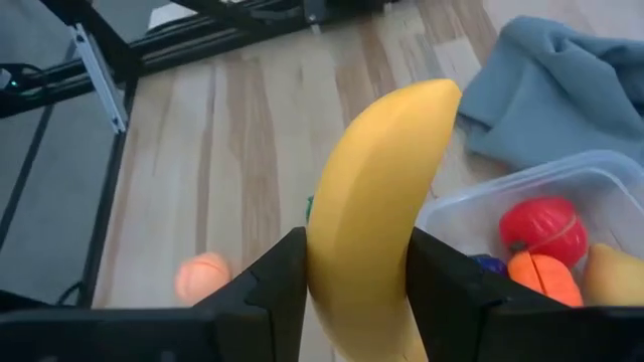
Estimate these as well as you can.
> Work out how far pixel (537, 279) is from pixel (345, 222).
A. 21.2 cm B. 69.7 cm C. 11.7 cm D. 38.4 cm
A
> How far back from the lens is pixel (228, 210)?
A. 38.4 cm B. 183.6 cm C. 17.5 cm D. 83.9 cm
A
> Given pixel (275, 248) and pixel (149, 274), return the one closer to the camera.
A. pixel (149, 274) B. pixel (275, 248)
B
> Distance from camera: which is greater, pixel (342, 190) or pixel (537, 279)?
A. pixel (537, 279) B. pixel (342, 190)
A
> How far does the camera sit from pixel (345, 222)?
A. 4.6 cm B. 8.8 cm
B
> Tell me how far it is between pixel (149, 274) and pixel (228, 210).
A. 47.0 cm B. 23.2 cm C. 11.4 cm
C
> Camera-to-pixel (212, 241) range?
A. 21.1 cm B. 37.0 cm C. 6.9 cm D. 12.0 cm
B
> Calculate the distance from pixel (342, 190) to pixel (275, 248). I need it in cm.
2.4 cm
